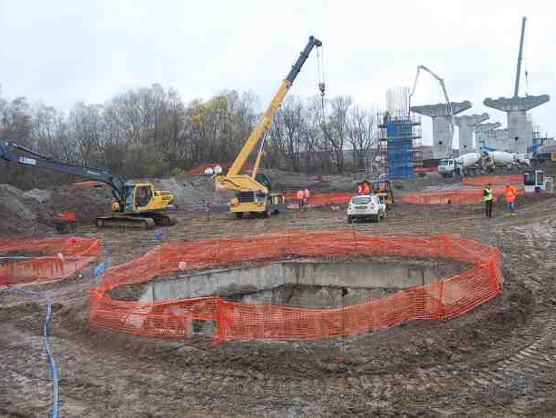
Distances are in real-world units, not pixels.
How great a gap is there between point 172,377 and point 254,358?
47.9 inches

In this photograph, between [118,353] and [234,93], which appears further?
[234,93]

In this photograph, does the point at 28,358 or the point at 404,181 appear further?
the point at 404,181

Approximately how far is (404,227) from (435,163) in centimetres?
5168

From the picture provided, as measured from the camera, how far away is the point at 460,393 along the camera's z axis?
245 inches

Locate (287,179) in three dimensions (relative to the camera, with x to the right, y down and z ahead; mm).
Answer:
(1074, -3167, 52677)

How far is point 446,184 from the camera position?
145 feet

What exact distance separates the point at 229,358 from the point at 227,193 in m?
38.6

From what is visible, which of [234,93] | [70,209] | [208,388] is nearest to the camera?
[208,388]

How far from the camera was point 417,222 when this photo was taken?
23538 mm

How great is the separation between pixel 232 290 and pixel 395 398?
29.0 ft

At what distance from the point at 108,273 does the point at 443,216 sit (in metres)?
18.1

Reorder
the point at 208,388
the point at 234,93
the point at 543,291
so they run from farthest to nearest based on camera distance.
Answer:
the point at 234,93
the point at 543,291
the point at 208,388

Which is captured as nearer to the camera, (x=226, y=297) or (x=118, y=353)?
(x=118, y=353)

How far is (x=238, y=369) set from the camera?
7.19m

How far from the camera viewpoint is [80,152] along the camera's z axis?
204 ft

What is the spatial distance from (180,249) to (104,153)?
4534 cm

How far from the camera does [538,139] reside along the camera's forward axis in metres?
72.7

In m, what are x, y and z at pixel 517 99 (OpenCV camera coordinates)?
(28.97, -13.22, 58.93)

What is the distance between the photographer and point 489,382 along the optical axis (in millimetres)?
6499

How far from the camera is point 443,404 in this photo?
5.90 meters

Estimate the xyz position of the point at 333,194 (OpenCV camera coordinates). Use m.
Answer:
(4.43, -1.20, 39.22)

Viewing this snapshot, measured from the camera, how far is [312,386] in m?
6.54
